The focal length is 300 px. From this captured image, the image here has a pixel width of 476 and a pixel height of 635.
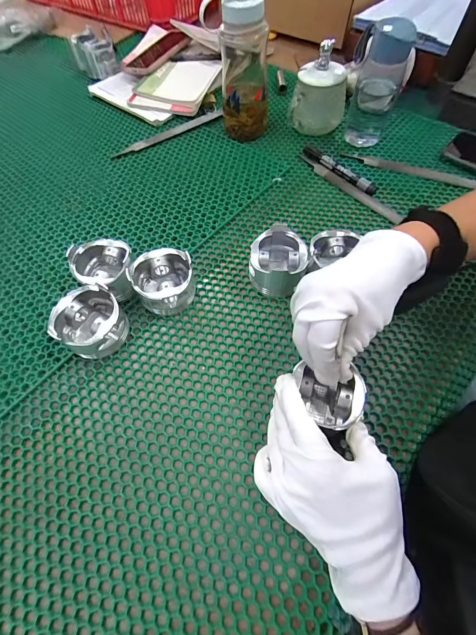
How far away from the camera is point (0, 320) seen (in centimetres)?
37.7

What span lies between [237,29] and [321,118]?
0.595 ft

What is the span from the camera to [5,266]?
0.419 m

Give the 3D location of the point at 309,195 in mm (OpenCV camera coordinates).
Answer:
(115, -196, 481)

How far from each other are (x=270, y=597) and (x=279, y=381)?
0.576 ft

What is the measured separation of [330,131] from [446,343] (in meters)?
0.419

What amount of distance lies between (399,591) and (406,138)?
2.042ft

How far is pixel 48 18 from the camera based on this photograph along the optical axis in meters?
0.756

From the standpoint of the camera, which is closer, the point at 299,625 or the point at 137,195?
the point at 299,625

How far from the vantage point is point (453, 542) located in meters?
0.237

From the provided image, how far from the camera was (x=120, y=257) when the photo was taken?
381 mm

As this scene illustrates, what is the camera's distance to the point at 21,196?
49.0cm

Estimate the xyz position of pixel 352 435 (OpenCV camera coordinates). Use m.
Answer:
(0.103, 0.106, 0.268)

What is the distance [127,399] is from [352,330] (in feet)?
0.808

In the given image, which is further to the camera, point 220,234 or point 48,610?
point 220,234

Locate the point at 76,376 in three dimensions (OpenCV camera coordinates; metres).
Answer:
(-0.185, 0.067, 0.343)

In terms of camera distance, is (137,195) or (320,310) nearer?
(320,310)

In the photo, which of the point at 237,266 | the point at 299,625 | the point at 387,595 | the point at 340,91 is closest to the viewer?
the point at 387,595

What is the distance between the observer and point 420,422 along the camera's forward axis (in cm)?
31.0

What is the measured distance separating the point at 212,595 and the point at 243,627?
1.25 inches

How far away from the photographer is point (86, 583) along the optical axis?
0.840 ft

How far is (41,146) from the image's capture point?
555 mm

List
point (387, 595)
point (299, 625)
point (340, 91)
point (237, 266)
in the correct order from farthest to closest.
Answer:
point (340, 91), point (237, 266), point (299, 625), point (387, 595)
